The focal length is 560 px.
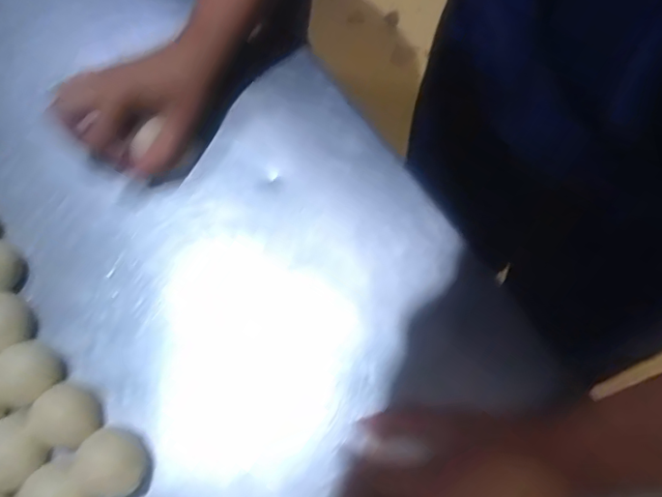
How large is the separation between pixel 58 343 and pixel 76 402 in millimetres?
51

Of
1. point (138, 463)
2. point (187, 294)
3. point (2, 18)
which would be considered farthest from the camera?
point (2, 18)

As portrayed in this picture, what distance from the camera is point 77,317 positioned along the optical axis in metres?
0.40

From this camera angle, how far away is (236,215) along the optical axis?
0.42 meters

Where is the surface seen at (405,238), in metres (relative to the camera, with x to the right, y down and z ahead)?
(0.054, -0.008, 0.413)

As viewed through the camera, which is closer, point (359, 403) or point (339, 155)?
point (359, 403)

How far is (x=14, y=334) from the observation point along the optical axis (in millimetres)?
373

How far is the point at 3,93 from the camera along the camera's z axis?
472mm

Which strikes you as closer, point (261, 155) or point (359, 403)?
point (359, 403)

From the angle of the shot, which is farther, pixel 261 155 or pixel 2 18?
pixel 2 18

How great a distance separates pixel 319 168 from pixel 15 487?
0.30 metres

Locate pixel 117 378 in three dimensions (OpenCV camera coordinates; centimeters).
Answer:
(-14.6, 8.9, 37.8)

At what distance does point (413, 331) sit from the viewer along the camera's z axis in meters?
0.39

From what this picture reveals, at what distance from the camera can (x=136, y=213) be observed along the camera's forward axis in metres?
0.42

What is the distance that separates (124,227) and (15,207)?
0.293 feet

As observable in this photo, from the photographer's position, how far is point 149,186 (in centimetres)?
43.0

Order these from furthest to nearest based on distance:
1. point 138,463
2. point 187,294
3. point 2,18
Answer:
point 2,18 > point 187,294 > point 138,463

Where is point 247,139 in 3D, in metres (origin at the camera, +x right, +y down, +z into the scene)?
(-0.065, -0.085, 0.436)

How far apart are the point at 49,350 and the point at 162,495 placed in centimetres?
12.4

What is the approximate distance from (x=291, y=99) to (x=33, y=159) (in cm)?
21.5

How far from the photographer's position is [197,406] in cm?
37.8

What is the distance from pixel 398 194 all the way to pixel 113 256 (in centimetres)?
21.9

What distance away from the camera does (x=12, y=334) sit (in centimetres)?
37.3
